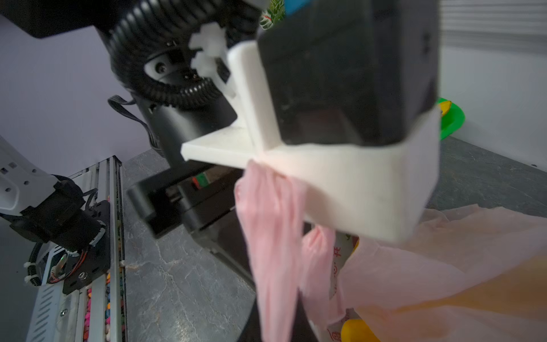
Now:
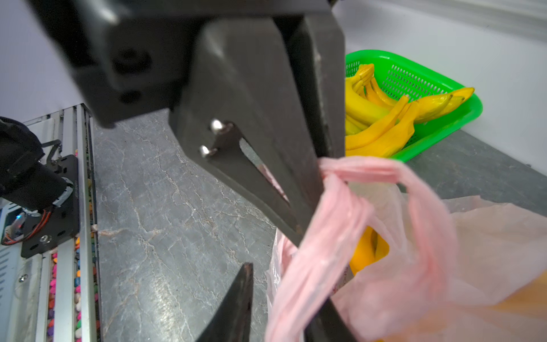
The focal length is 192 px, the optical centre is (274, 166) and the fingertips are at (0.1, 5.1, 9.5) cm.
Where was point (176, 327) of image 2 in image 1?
out of view
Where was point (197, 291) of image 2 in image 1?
[211, 316]
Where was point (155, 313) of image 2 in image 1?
[173, 339]
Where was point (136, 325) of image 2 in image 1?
out of view
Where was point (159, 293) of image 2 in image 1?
[177, 319]
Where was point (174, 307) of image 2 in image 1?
[190, 332]
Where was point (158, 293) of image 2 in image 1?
[177, 320]
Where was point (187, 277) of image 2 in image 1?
[201, 303]
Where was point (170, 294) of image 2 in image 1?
[187, 320]
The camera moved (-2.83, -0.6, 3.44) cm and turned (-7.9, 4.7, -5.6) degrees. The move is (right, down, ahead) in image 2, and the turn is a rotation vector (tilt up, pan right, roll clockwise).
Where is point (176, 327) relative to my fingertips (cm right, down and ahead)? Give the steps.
In image 1: out of view, so can't triangulate
Depth ≈ 23.9 cm
Right of the camera ≈ -12.3 cm
Down from the camera ≈ 18.8 cm
From the fingertips = (right, down, depth) − fingertips = (-12.3, 18.8, 23.9) − (0.1, 5.1, 9.5) = (-12.4, 13.7, 14.4) cm
Would the fingertips close on that exact spot? no
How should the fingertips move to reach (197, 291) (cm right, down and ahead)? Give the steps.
In image 1: (211, 316)
Lens distortion: small, but non-square pixels can throw off triangulation
Depth ≈ 26.1 cm
Right of the camera ≈ -10.5 cm
Down from the camera ≈ 15.9 cm
From the fingertips = (right, down, depth) − fingertips = (-10.5, 15.9, 26.1) − (0.1, 5.1, 9.5) = (-10.6, 10.8, 16.6) cm
Would the fingertips close on that exact spot? no
